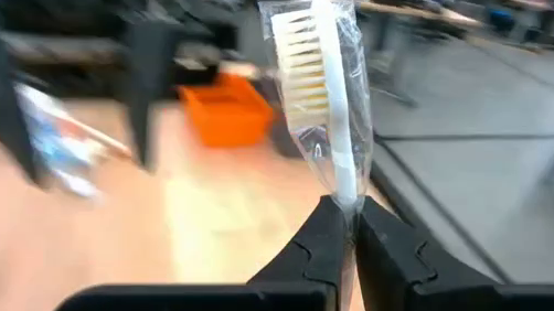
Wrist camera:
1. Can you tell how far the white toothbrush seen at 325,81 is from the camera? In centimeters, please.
8.5
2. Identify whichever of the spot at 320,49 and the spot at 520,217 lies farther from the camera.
spot at 520,217
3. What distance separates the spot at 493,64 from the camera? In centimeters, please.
469.3
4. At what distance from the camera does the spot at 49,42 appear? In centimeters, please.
19.0
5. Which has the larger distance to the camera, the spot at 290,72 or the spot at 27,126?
spot at 27,126
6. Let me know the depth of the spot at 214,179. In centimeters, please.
49.7
